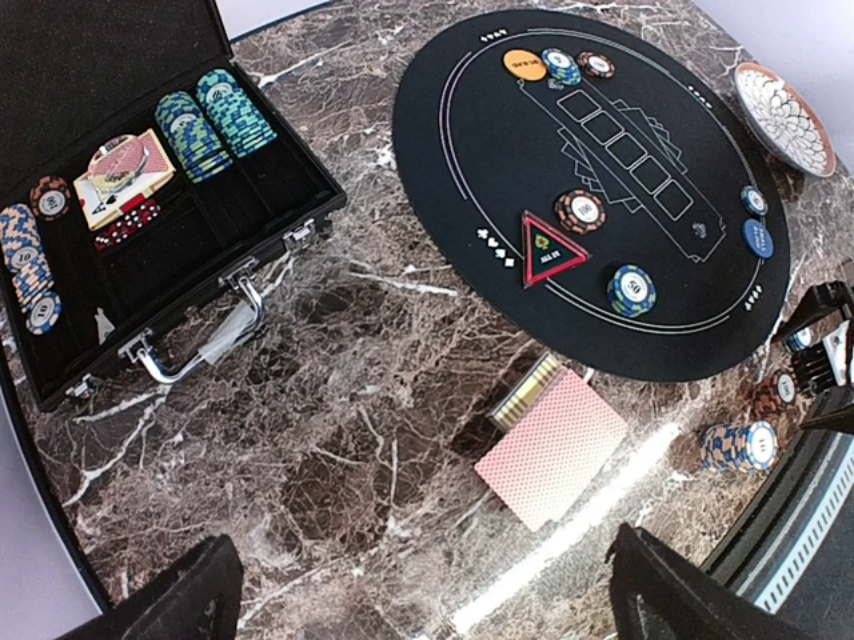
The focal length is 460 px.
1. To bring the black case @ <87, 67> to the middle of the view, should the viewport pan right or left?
Left.
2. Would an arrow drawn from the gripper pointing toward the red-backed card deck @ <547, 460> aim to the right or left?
Right.
